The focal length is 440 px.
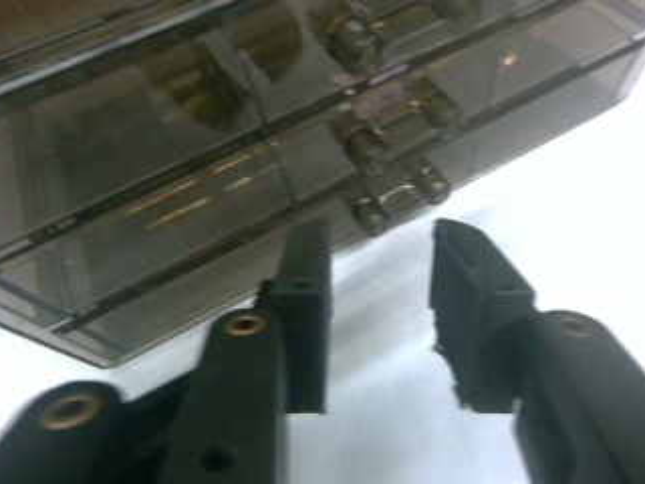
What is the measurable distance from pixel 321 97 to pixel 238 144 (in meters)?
0.024

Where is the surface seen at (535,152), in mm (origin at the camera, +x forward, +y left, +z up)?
(178, -89, 38)

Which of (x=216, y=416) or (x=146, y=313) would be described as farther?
(x=146, y=313)

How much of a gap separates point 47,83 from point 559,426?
101mm

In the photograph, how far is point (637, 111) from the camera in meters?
0.181

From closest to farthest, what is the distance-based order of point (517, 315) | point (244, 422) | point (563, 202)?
point (244, 422)
point (517, 315)
point (563, 202)

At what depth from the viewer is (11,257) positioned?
10.3 cm

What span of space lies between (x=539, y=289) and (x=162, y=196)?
0.126 m

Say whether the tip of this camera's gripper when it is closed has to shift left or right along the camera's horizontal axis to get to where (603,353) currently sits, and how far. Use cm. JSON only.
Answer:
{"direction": "right", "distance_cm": 2.6}

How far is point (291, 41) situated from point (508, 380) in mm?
81

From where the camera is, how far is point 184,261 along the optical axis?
0.431 ft

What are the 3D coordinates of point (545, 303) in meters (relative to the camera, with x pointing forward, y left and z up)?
(0.148, -0.077, -0.021)

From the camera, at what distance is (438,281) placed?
0.320 feet

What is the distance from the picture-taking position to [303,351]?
0.079 meters

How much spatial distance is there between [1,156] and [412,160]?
0.361ft

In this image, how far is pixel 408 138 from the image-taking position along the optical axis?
12.7cm

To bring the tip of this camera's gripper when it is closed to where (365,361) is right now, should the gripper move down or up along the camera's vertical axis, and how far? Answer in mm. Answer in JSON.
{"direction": "down", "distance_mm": 33}

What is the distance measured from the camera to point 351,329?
15.3cm

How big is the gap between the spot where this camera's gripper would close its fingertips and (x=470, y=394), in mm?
41

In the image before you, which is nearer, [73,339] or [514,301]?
[514,301]

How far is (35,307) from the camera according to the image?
0.380ft

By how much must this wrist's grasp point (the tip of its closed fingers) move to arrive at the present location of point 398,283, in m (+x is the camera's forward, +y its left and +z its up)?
(0.046, -0.013, -0.008)

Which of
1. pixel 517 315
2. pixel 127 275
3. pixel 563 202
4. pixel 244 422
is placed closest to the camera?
pixel 244 422

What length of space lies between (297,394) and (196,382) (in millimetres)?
25

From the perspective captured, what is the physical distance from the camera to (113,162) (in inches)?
3.86

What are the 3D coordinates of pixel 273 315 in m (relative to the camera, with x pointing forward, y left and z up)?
(0.076, 0.008, -0.013)
